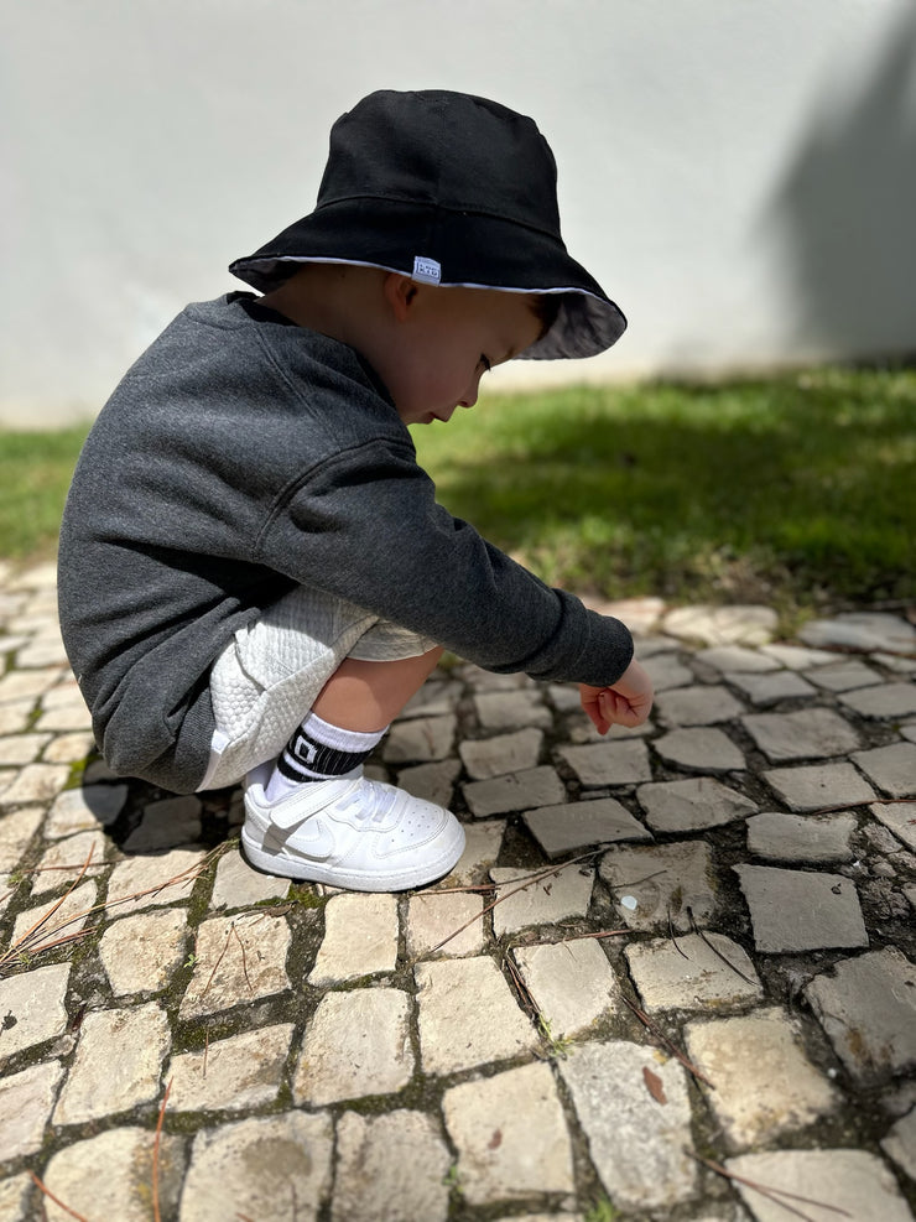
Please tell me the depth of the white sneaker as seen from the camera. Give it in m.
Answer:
1.039
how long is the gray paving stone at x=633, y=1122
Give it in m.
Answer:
0.110
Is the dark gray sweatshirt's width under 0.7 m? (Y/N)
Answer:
Y.
